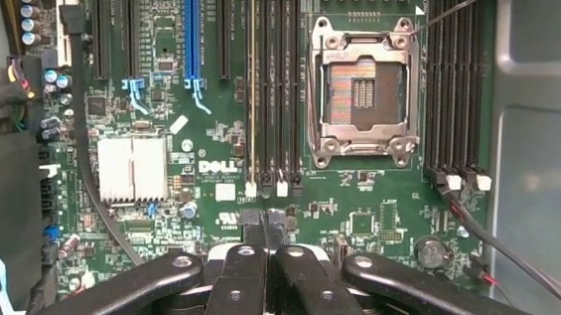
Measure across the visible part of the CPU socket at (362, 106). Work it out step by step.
Real span ≈ 8.4 cm
Opposite edges: (362, 155), (363, 31)
Span in the image = √((363 − 362)² + (155 − 31)²) = 124 px
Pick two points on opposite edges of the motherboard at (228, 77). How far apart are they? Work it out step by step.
Real span ≈ 30.7 cm
Opposite edges: (45, 82), (491, 71)
Span in the image = √((491 − 45)² + (82 − 71)²) = 446 px
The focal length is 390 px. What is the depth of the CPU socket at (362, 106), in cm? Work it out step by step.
Distance from the camera = focal length × real span / span in the image = 390 × 8.4 / 124 = 26.4 cm
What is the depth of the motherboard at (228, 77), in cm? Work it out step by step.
Distance from the camera = focal length × real span / span in the image = 390 × 30.7 / 446 = 26.8 cm
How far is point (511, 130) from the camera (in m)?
0.257
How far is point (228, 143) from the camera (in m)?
0.272
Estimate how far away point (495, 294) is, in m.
0.273
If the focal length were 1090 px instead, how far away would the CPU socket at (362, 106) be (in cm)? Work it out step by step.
Distance from the camera = focal length × real span / span in the image = 1090 × 8.4 / 124 = 73.8 cm
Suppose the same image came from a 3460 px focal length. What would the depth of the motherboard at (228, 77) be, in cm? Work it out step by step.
Distance from the camera = focal length × real span / span in the image = 3460 × 30.7 / 446 = 238.2 cm
